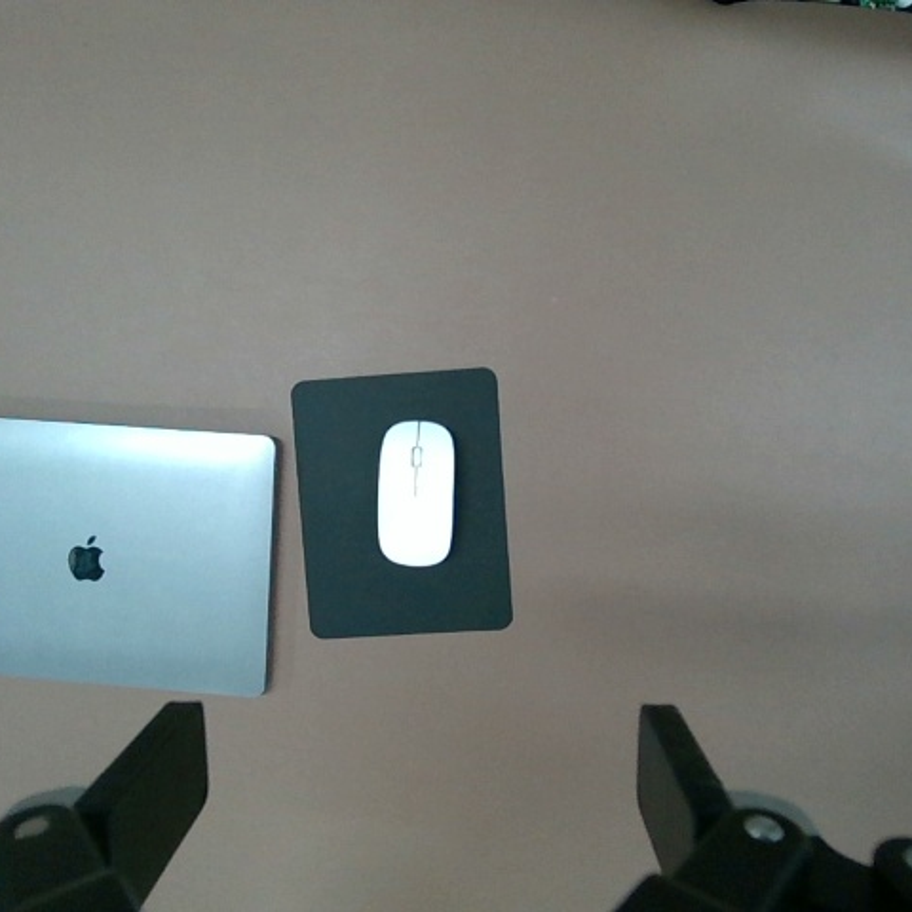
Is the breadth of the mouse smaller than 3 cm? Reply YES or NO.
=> NO.
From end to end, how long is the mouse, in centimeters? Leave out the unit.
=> 11.4
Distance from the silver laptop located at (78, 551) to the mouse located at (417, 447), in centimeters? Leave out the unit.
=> 28.7
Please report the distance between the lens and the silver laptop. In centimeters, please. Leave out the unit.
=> 58.9
